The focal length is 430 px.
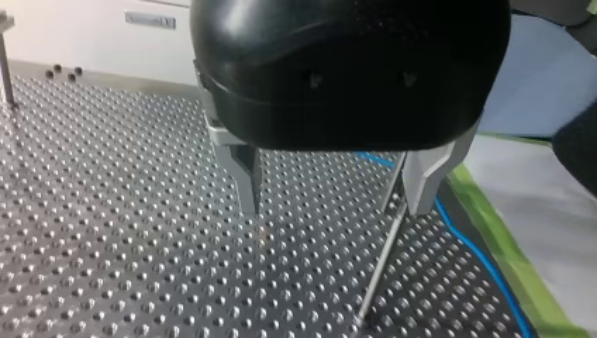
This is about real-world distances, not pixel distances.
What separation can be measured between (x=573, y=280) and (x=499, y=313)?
4.89 inches

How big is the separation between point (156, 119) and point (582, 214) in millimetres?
578

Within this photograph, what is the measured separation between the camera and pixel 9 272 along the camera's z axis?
1.011 feet

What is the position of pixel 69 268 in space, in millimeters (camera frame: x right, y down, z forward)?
(-175, 64, 322)

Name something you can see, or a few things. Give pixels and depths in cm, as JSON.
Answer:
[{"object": "post", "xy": [383, 259], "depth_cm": 29.7}]

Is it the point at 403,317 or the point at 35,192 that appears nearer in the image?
the point at 403,317

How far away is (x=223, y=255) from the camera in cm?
36.5

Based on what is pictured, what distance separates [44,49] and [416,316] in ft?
3.63

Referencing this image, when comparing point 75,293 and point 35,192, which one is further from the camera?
point 35,192

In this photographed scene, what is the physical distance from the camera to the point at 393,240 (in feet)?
0.94

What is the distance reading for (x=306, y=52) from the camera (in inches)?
2.90

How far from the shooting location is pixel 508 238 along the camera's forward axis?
0.47 metres

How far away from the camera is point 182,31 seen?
1.06 metres

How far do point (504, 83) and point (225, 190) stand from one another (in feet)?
2.13

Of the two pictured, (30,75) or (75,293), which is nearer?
(75,293)

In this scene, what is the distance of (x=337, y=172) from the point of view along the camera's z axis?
528mm

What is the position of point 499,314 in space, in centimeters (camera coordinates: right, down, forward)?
(16.7, 11.3, 36.7)

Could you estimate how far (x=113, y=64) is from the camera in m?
1.08
